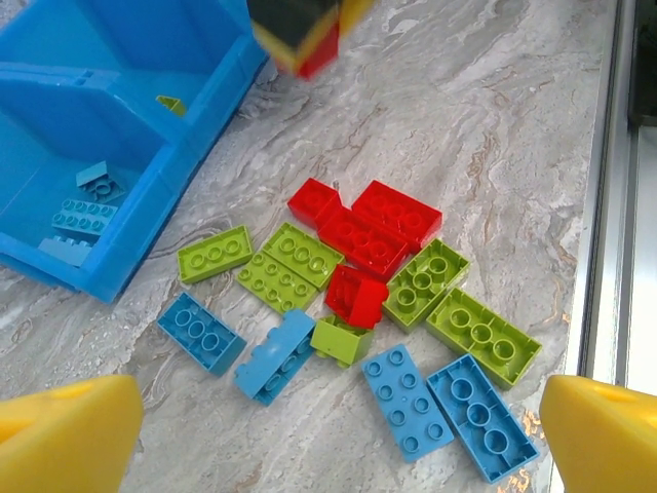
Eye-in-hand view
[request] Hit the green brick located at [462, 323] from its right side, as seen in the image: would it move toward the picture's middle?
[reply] yes
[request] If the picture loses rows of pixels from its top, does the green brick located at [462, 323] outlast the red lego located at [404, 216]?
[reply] yes
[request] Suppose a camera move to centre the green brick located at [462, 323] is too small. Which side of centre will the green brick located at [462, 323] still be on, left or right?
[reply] right
